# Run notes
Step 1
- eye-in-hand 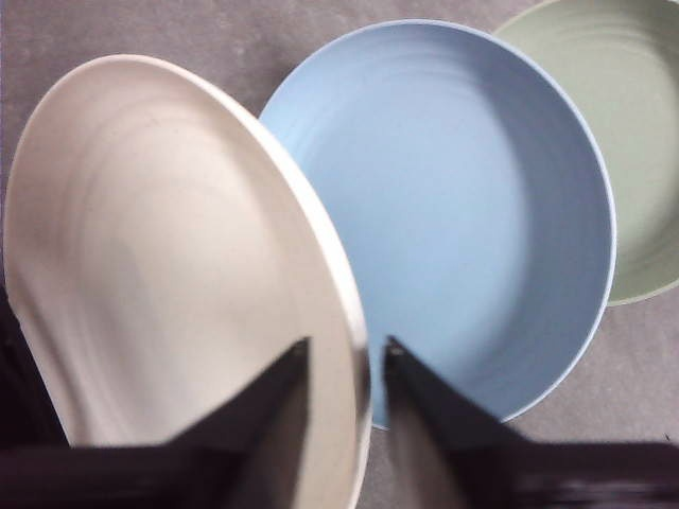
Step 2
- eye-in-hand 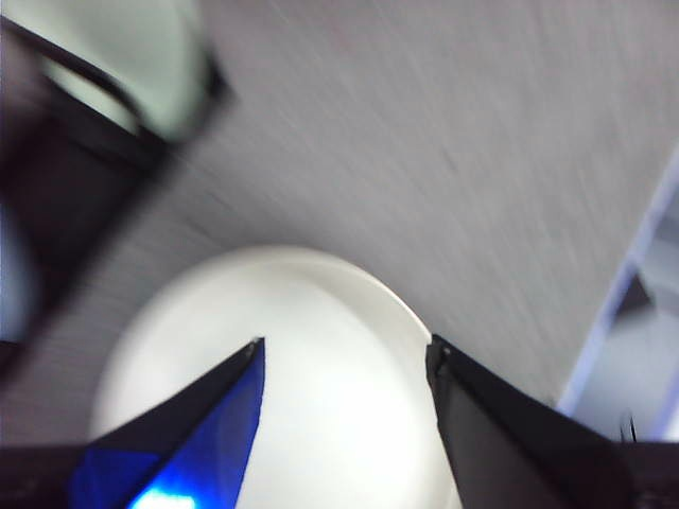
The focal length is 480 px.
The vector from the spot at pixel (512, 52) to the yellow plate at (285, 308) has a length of 27 centimeters.
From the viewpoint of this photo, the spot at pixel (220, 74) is 39 centimeters away.
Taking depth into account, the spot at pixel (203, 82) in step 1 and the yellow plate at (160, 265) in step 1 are 9 centimeters apart.
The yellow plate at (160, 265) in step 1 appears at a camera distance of 21 centimeters.
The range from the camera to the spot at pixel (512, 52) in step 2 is 38 centimeters.
